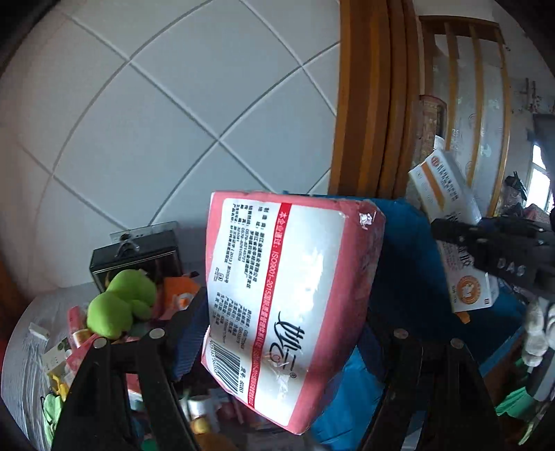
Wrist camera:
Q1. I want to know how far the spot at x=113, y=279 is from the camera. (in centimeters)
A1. The spot at x=113, y=279 sits about 38.9 centimeters away.

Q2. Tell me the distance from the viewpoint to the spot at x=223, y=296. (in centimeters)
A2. It's about 9.6 centimeters away.

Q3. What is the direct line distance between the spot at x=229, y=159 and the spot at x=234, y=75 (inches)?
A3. About 11.1 inches.

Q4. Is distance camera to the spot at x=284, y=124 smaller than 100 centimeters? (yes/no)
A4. Yes.

